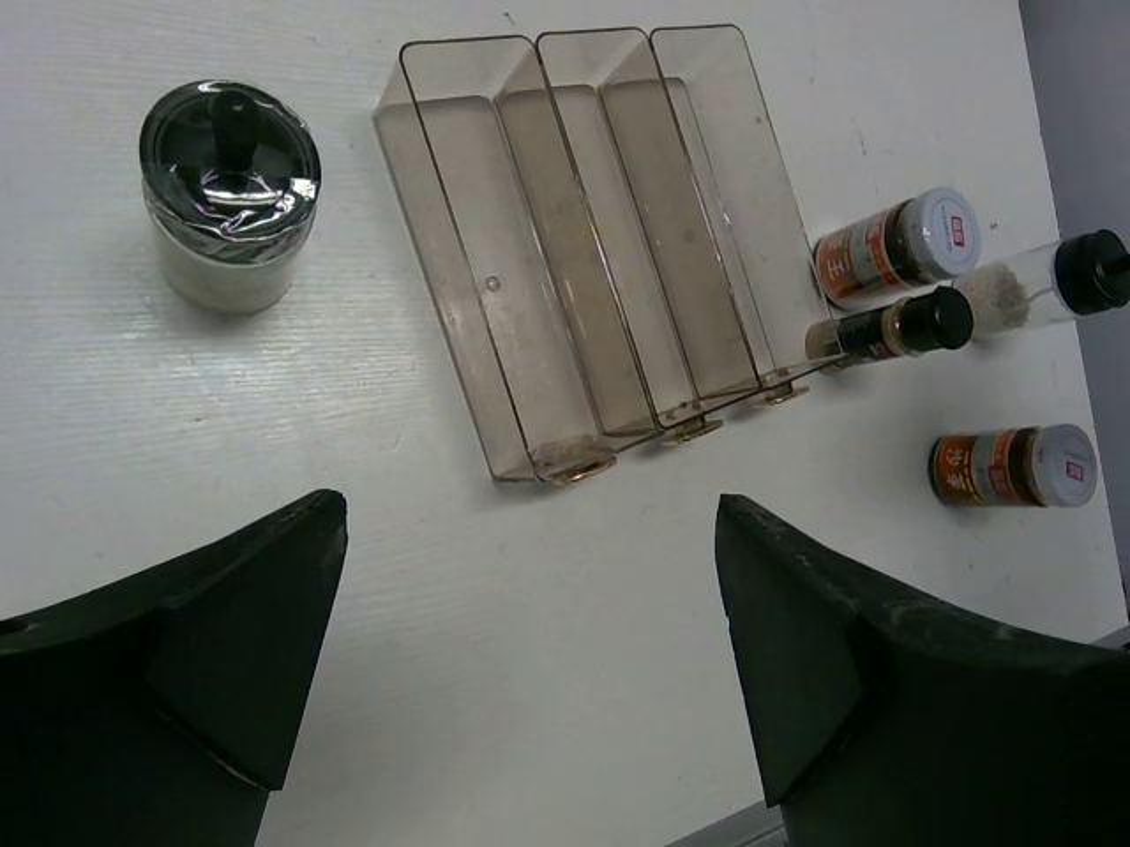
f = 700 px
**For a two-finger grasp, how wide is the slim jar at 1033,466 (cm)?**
5.7 cm

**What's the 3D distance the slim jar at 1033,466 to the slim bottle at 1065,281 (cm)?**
14.9 cm

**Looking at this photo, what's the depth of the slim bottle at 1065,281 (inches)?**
20.6 in

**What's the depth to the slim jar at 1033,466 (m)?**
0.494 m

